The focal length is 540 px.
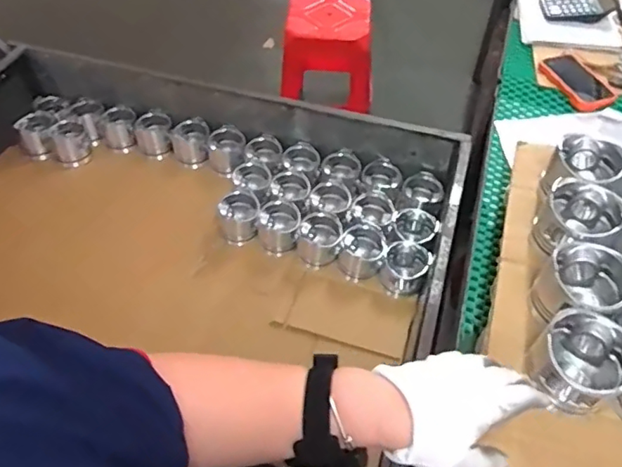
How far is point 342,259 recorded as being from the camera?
1.192 m

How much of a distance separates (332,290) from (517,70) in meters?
0.603

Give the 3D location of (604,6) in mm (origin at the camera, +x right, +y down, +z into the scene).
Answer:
(686, -529, 1258)

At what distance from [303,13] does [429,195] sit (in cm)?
107.3

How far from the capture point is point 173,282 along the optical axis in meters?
1.253

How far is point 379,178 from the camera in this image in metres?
1.319

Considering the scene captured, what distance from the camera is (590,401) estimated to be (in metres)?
0.558

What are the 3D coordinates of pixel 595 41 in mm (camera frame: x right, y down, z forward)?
(632, -427, 1197)

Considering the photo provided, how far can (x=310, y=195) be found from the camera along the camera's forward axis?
1.261m

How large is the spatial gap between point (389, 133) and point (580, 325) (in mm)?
755

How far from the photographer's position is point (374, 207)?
1.233 meters

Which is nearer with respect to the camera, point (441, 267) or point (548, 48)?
point (441, 267)

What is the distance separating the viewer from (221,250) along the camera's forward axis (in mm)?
1239

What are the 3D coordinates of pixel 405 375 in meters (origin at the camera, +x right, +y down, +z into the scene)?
(0.080, 0.119, 0.457)

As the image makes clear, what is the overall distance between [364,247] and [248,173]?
1.121 ft

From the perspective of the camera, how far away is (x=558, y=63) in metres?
1.135

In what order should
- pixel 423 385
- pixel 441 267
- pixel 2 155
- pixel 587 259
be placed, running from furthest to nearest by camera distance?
pixel 2 155
pixel 441 267
pixel 587 259
pixel 423 385

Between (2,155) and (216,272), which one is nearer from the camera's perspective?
(216,272)

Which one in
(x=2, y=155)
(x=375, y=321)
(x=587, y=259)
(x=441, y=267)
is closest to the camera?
(x=587, y=259)

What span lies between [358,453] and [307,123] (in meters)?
0.969

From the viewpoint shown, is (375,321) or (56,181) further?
(56,181)

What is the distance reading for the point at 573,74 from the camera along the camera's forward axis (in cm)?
112.1

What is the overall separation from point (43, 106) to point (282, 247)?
80.0 cm
